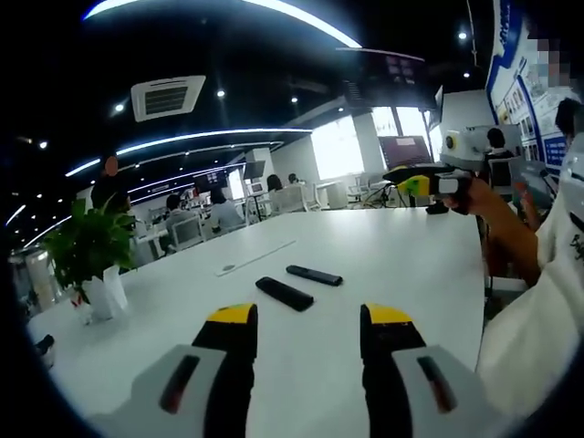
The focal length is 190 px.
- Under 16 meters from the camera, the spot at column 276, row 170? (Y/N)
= Y
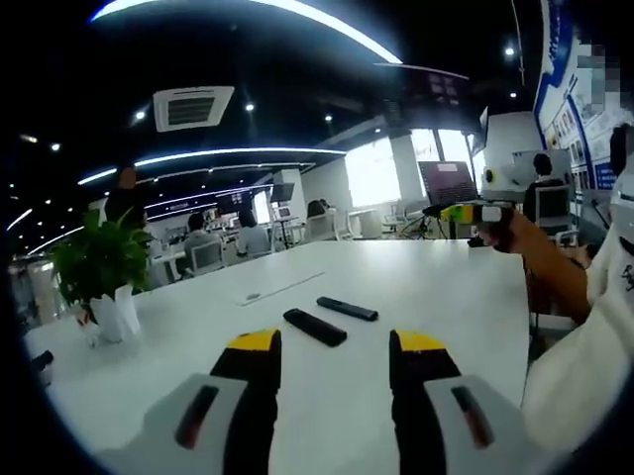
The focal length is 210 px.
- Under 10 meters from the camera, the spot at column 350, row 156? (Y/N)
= Y
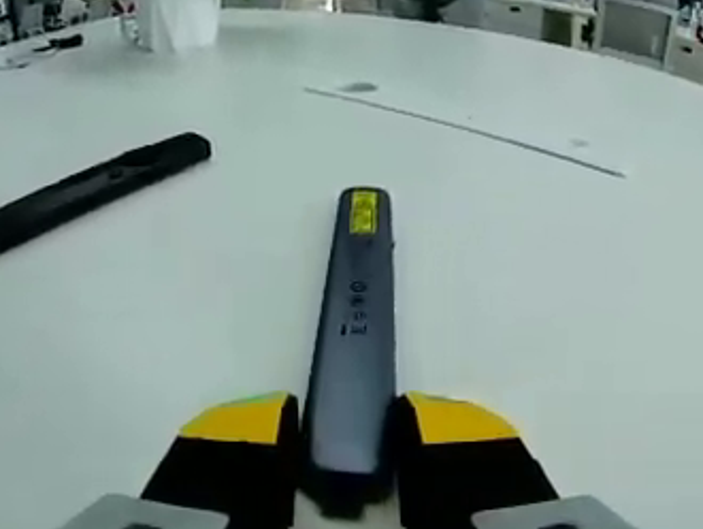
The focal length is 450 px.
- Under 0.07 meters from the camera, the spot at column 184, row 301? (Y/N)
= N
